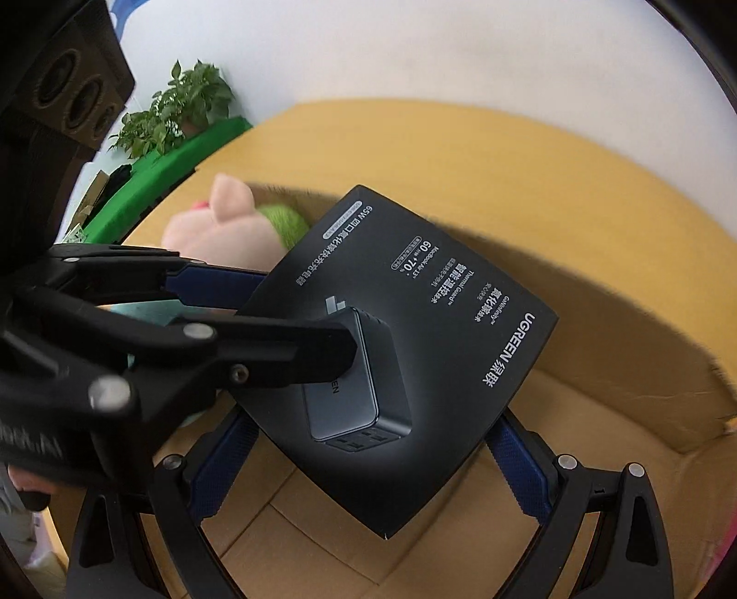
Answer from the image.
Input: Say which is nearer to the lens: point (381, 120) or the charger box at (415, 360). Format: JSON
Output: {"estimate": "charger box at (415, 360)"}
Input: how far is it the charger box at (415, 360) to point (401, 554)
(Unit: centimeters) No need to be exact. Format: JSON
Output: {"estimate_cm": 11}
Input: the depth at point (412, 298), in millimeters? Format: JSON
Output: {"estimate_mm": 114}
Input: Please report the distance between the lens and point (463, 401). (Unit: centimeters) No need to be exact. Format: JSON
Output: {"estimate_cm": 10}
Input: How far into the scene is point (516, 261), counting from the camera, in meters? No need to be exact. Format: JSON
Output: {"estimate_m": 0.12}
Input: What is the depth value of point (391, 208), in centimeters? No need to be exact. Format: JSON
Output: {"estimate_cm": 13}
